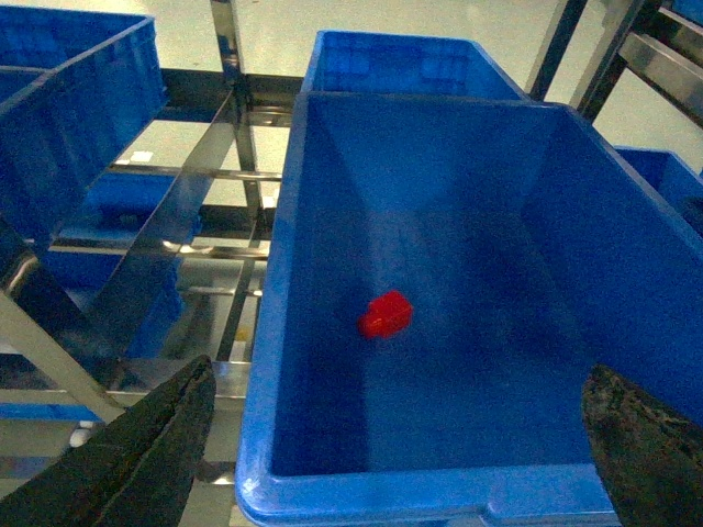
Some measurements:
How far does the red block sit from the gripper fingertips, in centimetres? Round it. 36 cm.
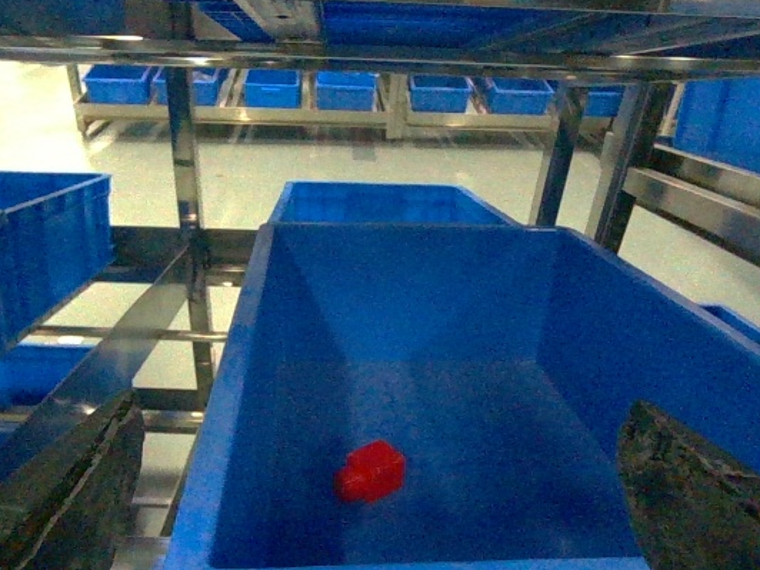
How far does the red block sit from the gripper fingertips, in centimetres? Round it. 38 cm.
